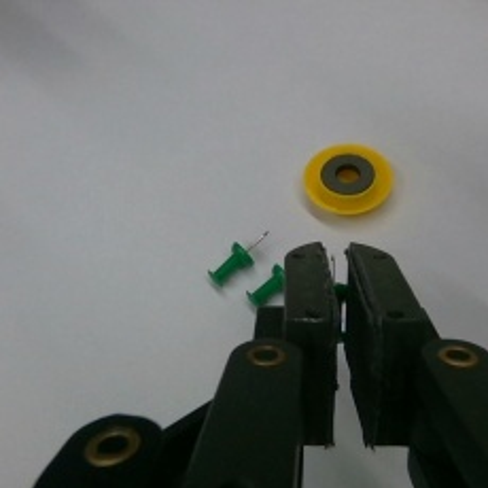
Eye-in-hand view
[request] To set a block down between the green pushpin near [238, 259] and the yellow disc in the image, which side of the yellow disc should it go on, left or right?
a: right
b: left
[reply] b
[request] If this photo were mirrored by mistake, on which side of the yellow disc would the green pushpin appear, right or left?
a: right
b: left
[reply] a
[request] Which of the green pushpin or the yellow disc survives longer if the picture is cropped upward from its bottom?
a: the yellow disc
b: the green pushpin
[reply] a
